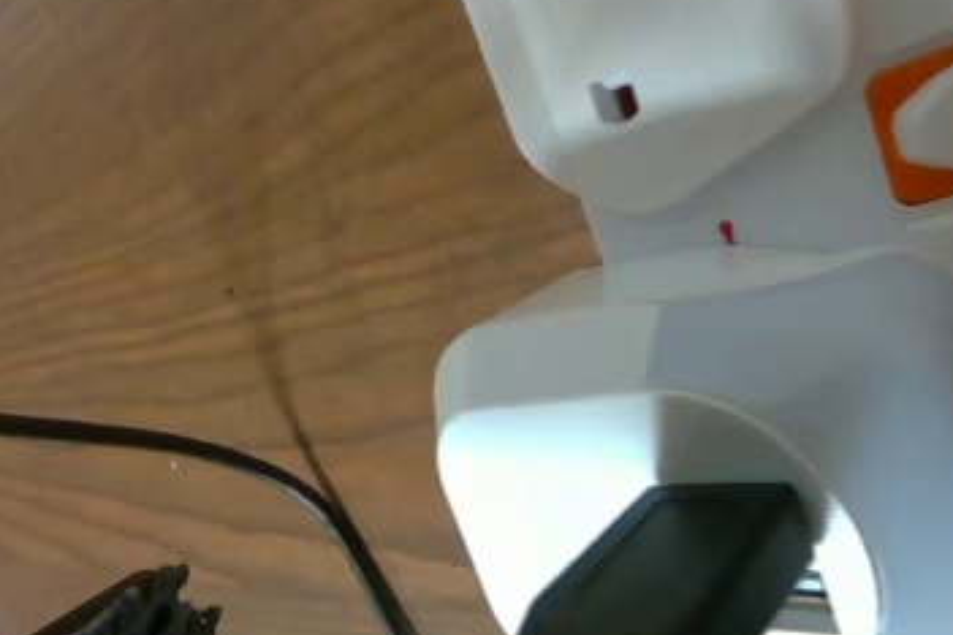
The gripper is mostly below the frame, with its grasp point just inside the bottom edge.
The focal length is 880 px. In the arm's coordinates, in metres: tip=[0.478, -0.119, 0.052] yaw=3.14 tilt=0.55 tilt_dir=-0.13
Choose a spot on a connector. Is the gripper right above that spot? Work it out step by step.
Connector: pixel (647, 622)
Going straight down, the gripper lands at: (792, 389)
Error right in the image: about 0.016 m (as if seen from straight overhead; perspective puts the point's pixel left of the landing spot)
Error up in the image: about 0.021 m (as if seen from straight overhead; perspective puts the point's pixel below the landing spot)
Image right, in the arm's axes = (cos(yaw), sin(yaw)) = (cos(3.14), sin(3.14)) = (-1.000, 0.002)
Image up, in the arm's axes = (-sin(yaw), cos(yaw)) = (-0.002, -1.000)
Move = error right * image right + error up * image up = 0.016 * (-1.000, 0.002) + 0.021 * (-0.002, -1.000) = (-0.016, -0.021) m
New position = tip + move = (0.478, -0.119) + (-0.016, -0.021) = (0.462, -0.140) m
Distance to move = sqrt((-0.016)^2 + (-0.021)^2) = 0.026 m
Lined up (within 0.02 m)? 0.026 >= 0.02, so no
